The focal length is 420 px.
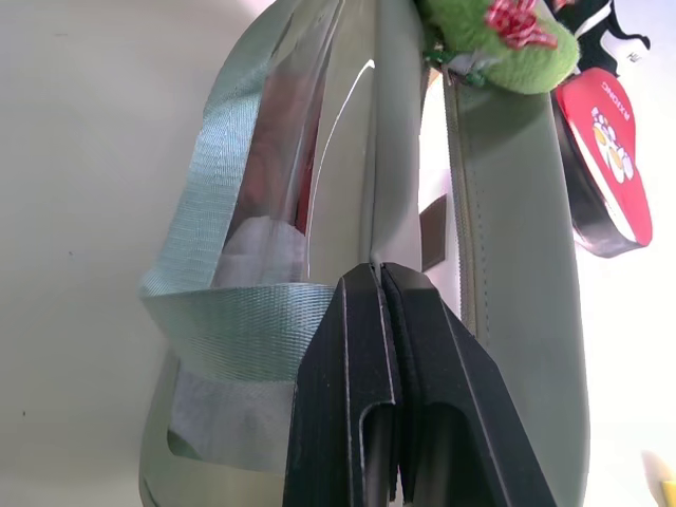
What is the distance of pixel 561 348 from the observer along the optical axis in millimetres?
114

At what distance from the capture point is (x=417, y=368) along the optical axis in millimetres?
62

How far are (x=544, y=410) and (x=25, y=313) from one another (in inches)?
7.27

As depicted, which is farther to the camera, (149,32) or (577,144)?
(577,144)

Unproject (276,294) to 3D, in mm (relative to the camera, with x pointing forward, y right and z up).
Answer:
(93, -13, -9)

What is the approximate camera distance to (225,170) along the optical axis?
0.472ft

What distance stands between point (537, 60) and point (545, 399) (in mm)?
107

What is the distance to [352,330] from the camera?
0.069 metres

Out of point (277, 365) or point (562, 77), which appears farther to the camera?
point (562, 77)

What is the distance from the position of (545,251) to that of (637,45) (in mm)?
586

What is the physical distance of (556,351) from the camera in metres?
0.114

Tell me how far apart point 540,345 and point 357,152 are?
0.240 ft

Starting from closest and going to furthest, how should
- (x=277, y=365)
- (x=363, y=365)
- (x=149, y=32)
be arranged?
(x=363, y=365), (x=277, y=365), (x=149, y=32)

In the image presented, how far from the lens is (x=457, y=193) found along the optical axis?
0.450 feet

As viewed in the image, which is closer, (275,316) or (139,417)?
(275,316)

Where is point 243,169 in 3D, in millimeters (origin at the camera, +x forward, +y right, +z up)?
(145, -31, 29)

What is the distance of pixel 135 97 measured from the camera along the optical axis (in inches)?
8.57

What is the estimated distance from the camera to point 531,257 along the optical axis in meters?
0.126

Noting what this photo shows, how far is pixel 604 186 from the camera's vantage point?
0.390 metres

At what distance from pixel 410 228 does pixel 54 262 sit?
152 millimetres

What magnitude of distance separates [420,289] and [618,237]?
0.415 metres

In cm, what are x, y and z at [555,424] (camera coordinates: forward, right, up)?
(10.4, 5.5, -4.3)

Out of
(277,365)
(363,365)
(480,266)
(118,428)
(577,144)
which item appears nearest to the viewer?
(363,365)
